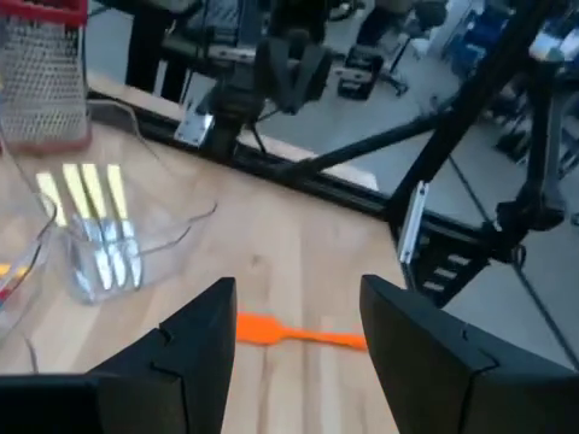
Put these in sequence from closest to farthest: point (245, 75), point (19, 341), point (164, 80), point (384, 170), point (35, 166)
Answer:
point (19, 341) < point (35, 166) < point (245, 75) < point (164, 80) < point (384, 170)

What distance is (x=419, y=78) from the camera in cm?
452.2

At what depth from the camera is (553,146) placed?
71.1 cm

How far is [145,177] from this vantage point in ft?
1.922

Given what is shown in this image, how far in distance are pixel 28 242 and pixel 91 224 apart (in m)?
0.072

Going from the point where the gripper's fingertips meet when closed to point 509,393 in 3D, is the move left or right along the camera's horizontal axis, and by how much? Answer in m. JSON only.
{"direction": "right", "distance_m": 0.027}

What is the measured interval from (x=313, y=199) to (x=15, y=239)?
0.467m

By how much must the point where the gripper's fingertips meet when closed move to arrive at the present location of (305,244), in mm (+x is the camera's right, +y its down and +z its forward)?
(22, 22, 506)

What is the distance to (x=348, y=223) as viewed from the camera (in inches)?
27.64

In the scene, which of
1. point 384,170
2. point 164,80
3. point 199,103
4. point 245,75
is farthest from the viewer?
point 384,170

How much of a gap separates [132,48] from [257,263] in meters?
0.682

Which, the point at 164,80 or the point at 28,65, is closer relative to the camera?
the point at 28,65

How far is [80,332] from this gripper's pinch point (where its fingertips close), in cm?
35.0

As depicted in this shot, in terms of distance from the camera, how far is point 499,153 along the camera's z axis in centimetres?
393.3

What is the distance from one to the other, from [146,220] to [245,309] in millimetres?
185

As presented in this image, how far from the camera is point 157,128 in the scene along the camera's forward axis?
67.8cm

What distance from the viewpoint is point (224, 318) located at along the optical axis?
0.084 m

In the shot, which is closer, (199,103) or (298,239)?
(298,239)

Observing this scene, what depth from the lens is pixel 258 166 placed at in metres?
0.700

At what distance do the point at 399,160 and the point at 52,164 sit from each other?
281.9cm

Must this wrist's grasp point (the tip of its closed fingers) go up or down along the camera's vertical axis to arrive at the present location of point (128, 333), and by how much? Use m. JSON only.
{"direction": "down", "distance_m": 0.101}

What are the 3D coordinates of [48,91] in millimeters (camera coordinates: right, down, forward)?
(-330, -173, 508)

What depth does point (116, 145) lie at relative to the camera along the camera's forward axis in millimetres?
617

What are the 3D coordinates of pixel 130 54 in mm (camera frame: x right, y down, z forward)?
(-386, -394, 919)

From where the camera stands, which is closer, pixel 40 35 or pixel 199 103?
pixel 40 35

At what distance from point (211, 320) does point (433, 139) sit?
0.678 m

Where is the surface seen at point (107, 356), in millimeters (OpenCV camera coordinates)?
(-178, 137, 366)
